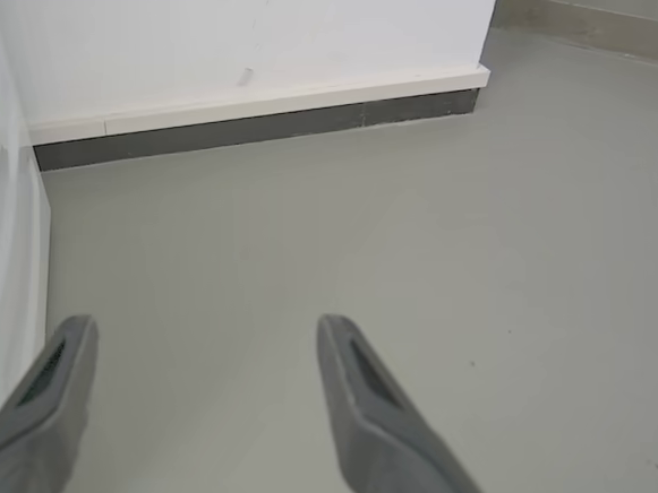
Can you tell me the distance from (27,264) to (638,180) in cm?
79.6

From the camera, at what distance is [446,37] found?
34.21 inches

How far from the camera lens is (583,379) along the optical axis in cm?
60.0

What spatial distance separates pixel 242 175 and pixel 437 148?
0.952 ft

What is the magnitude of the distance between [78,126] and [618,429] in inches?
28.64

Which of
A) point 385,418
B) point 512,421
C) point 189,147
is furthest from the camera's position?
point 189,147

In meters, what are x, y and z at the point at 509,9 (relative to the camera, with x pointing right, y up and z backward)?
(0.345, 0.468, -1.260)

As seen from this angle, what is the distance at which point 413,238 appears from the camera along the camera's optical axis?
740mm

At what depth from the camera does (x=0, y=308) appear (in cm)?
40.5

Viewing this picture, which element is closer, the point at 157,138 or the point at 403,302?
the point at 403,302

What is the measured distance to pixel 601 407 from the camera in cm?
57.7

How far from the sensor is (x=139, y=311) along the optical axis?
23.96 inches

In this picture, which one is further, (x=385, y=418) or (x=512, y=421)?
(x=512, y=421)

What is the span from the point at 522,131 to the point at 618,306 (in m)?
0.354

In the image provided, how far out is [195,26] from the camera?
2.421ft

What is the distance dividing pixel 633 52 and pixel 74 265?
3.538ft

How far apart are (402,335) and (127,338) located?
0.296 meters

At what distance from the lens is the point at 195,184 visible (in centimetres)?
79.1

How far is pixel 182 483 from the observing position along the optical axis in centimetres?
46.5

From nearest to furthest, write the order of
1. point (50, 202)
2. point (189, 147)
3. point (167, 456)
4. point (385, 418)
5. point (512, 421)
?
point (385, 418) < point (167, 456) < point (512, 421) < point (50, 202) < point (189, 147)

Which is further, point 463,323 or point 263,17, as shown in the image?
point 263,17

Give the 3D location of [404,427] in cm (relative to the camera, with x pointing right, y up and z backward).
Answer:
(1.2, -2.8, -9.0)

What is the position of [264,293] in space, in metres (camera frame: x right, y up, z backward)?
(-0.074, -0.053, -0.648)
